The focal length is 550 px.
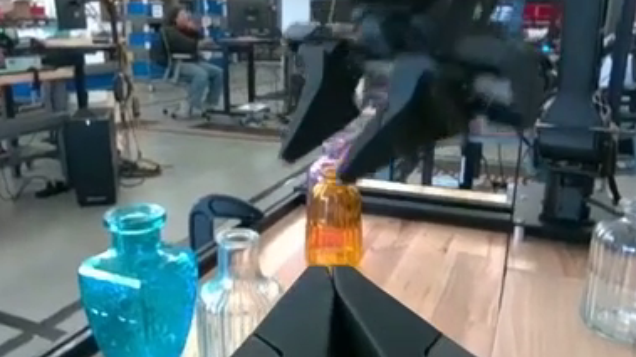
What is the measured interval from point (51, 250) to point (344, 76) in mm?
3079

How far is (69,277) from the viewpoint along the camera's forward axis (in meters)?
2.668

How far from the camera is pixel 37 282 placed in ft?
8.566

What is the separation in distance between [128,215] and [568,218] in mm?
554

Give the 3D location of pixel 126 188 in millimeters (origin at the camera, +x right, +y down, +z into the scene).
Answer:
(-1467, 77, 4075)

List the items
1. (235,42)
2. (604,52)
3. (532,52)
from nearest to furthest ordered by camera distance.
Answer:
(532,52), (604,52), (235,42)

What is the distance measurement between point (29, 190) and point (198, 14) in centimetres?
264.4

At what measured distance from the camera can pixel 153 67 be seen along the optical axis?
19.137ft

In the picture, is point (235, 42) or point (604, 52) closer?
point (604, 52)

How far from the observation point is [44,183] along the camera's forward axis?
163.45 inches

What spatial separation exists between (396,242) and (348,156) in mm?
417

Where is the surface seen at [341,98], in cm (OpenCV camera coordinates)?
(1.5, -5.3, 36.6)

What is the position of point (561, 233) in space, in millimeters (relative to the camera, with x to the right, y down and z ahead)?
(306, 71, 702)

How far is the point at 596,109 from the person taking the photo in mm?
648

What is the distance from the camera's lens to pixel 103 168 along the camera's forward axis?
3800 mm

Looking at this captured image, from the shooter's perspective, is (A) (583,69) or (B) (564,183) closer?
(A) (583,69)

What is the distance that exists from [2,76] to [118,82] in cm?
197.8

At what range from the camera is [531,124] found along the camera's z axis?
298 mm

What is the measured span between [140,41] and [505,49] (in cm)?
599.7

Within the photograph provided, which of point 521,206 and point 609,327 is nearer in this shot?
point 609,327

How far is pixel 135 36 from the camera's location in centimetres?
569.6

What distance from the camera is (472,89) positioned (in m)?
0.302

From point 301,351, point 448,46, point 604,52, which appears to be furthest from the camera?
point 604,52
